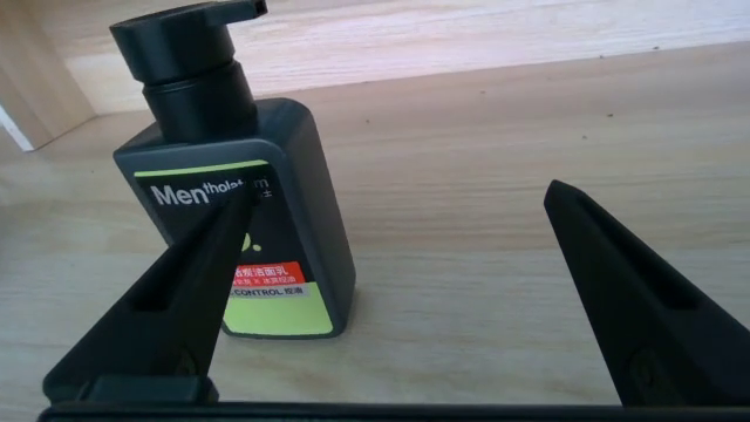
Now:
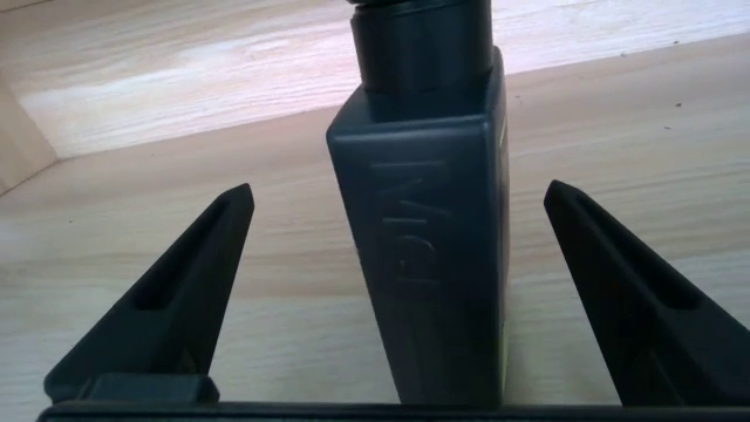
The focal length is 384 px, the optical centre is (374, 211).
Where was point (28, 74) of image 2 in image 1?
[72, 40]
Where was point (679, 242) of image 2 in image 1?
[523, 239]
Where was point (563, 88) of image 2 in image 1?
[526, 88]
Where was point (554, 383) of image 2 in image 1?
[368, 328]
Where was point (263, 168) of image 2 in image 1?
hidden
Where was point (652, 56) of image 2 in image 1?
[624, 61]
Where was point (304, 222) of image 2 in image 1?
hidden
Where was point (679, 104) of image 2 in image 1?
[611, 115]
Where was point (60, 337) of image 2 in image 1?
[65, 258]
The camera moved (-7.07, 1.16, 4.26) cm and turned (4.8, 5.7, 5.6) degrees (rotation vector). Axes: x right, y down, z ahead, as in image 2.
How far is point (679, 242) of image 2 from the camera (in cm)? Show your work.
In image 1: (523, 239)
Lens distortion: small
With the camera's turn undone = (523, 239) rotated by (-4.8, -5.7, -5.6) degrees = (485, 258)
Parallax in x = 485 - 679 = -194 px
Pixels from centre = 485 - 374 = 111 px
Depth = (focal length × move right - pixels from centre × move ahead) / parallax = (384 × (-7.07) - 111 × 4.26) / (-194) = (-2714.88 - 472.86) / (-194) = -3187.74 / (-194) = 16.4 cm
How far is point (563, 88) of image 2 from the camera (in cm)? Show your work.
In image 1: (526, 88)
Lens distortion: small
With the camera's turn undone = (526, 88) rotated by (-4.8, -5.7, -5.6) degrees = (470, 114)
Parallax in x = 470 - 563 = -93 px
Pixels from centre = 470 - 374 = 96 px
Depth = (focal length × move right - pixels from centre × move ahead) / parallax = (384 × (-7.07) - 96 × 4.26) / (-93) = (-2714.88 - 408.96) / (-93) = -3123.84 / (-93) = 33.6 cm
